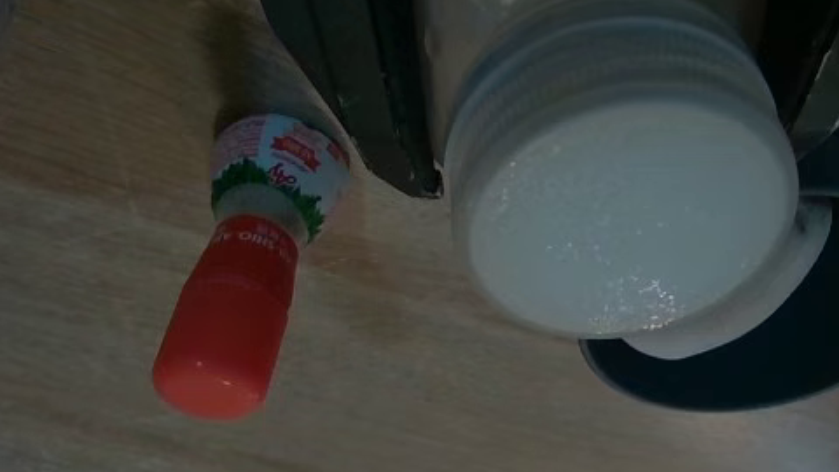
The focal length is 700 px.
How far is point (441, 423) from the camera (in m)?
0.36
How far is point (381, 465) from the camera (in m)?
0.40
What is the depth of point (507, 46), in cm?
7.0
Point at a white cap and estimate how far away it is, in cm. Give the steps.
Position in the image: (619, 156)
Opposite edges: (453, 195), (787, 141)
Span in pixels = sqrt((787 - 453)^2 + (195 - 141)^2) = 338 px
Actual span: about 3.3 cm
Depth = focal length * actual span / span in pixels = 700 * 3.3 / 338 = 6.8 cm
